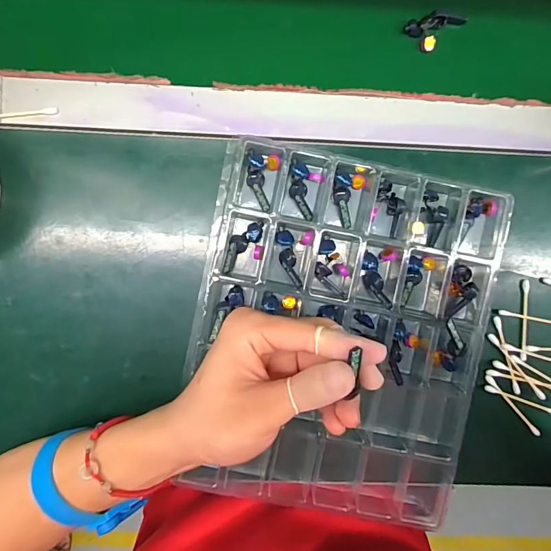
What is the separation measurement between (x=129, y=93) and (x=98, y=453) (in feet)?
0.904

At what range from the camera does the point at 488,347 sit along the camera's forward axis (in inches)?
13.66

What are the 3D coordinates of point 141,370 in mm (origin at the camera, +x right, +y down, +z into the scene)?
(-113, 80, 333)

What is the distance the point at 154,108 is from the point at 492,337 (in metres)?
0.352

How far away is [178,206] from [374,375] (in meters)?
0.208

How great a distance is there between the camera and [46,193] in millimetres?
327

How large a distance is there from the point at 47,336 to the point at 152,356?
0.089 meters

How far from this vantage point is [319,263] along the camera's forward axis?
0.333 meters

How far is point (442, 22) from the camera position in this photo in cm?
33.4

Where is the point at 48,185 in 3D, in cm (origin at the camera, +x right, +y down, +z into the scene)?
(-19.0, -7.6, 32.6)

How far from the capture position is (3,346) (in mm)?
329

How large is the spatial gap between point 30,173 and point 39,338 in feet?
0.454

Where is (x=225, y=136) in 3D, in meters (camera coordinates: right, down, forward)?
(-0.043, -0.118, 0.330)

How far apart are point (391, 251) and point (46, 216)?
29.1 centimetres

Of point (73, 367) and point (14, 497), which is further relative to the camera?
point (73, 367)

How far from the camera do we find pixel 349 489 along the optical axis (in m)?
0.339

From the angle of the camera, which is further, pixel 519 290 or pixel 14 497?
pixel 519 290

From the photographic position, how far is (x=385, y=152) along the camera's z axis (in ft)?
1.103

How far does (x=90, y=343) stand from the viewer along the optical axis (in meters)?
0.335

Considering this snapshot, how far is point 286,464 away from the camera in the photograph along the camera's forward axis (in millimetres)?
347
